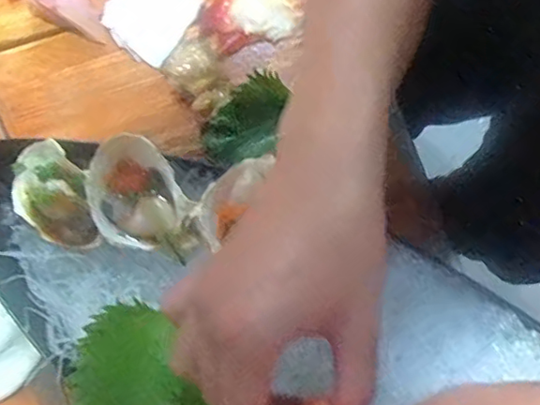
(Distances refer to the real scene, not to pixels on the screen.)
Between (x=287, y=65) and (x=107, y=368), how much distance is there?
256 mm

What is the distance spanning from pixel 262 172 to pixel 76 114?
0.178m

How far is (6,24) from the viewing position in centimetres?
46.2

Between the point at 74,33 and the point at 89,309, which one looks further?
the point at 74,33

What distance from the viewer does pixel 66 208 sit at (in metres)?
0.357

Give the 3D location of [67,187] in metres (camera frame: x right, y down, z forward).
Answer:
(-0.121, -0.009, 0.355)

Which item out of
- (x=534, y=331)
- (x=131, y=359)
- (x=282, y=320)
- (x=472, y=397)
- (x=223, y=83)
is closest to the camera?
(x=472, y=397)

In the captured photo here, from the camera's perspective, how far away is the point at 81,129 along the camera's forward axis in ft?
1.456

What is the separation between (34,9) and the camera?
0.463 metres

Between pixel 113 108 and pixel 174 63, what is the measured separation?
0.188 ft

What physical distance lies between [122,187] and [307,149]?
138mm

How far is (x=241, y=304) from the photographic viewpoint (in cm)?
23.8

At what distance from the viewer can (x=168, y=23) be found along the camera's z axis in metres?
0.454

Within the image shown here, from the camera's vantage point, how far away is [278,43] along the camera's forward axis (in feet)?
1.478

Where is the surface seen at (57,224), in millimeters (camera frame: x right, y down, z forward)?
(-129, 13, 358)

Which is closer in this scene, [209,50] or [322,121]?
[322,121]

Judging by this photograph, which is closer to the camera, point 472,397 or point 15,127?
point 472,397

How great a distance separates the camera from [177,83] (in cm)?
43.3

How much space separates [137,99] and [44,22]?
9.8cm

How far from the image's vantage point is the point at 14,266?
1.166 feet

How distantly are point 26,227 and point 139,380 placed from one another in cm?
12.4

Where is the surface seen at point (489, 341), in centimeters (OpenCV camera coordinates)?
(13.2, 8.4, 35.4)

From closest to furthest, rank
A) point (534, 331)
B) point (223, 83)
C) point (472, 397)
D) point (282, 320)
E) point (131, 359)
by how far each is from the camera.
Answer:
point (472, 397) < point (282, 320) < point (131, 359) < point (534, 331) < point (223, 83)
